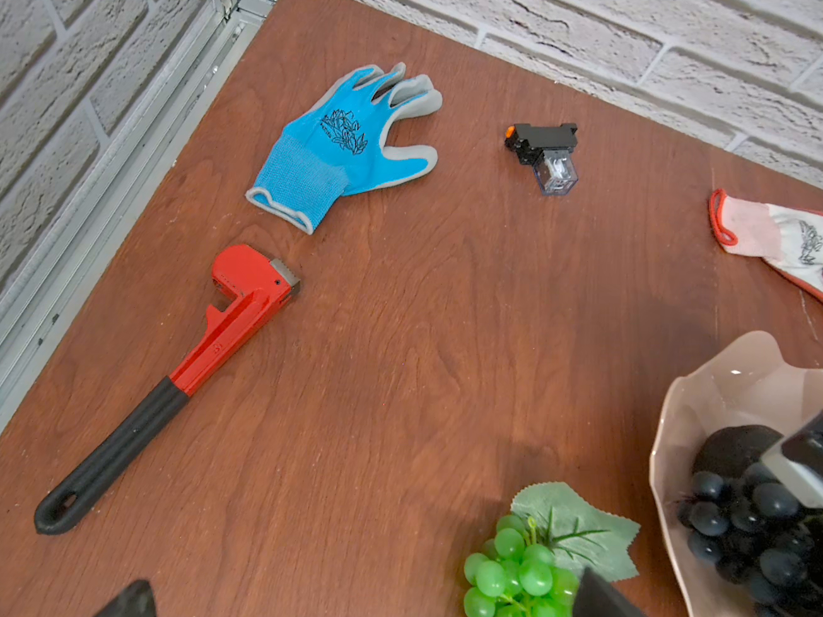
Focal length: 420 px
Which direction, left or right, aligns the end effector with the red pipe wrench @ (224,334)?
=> Left
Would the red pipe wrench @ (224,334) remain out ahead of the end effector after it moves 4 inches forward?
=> Yes
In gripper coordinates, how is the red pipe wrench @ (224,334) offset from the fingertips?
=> Left 4.2 inches; down 1.7 inches; forward 8.6 inches
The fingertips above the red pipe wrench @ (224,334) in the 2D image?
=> No
